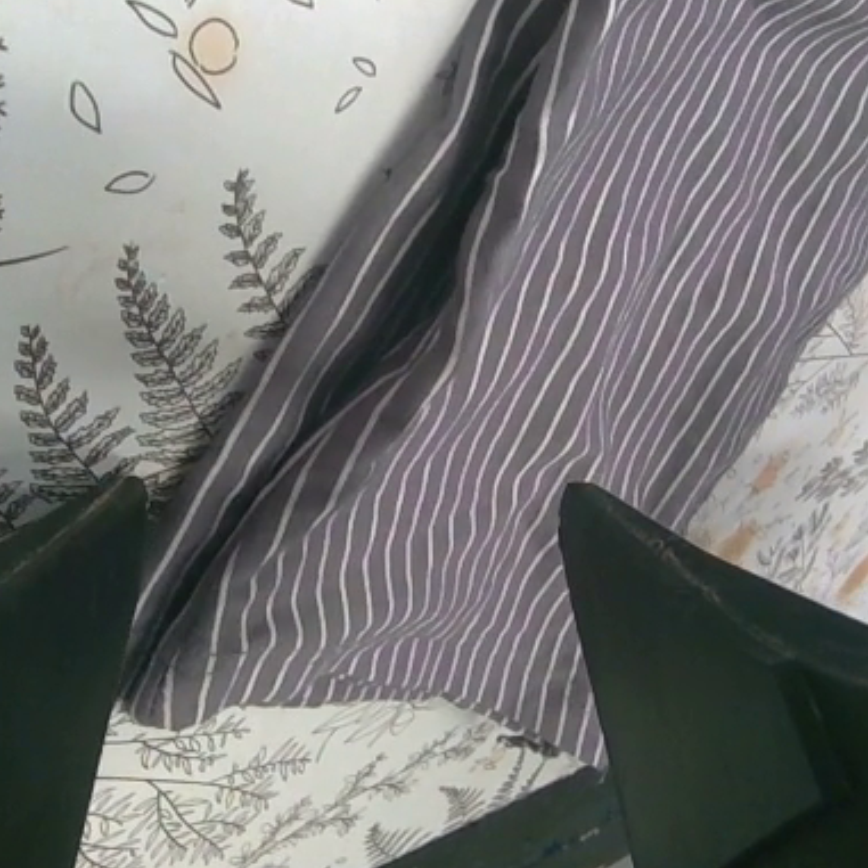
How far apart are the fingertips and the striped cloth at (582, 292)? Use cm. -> 6.9 cm.
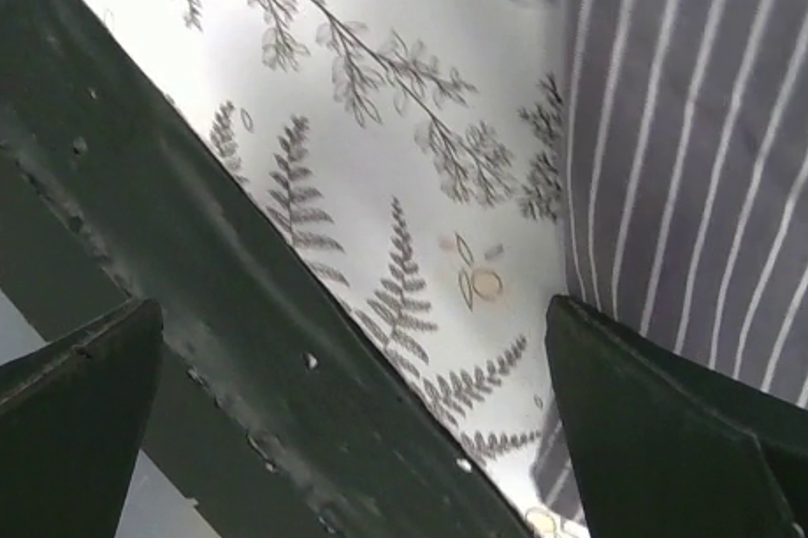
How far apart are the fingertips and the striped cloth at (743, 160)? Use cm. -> 8.1 cm.
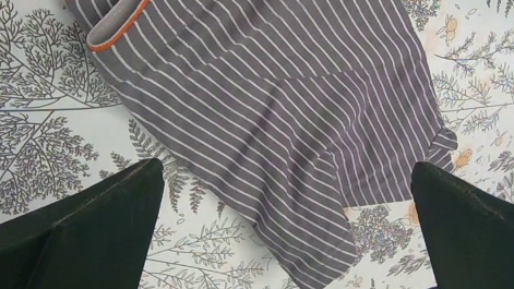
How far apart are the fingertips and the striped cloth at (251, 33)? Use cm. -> 10.6 cm.
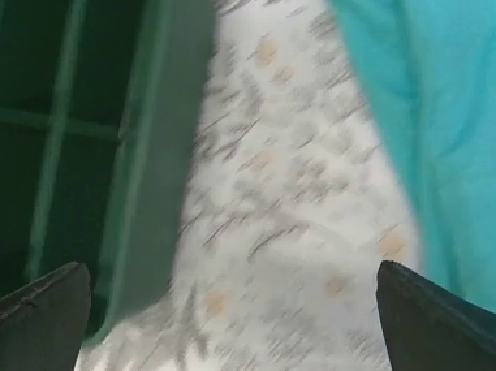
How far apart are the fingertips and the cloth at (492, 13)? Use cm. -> 20.9 cm.
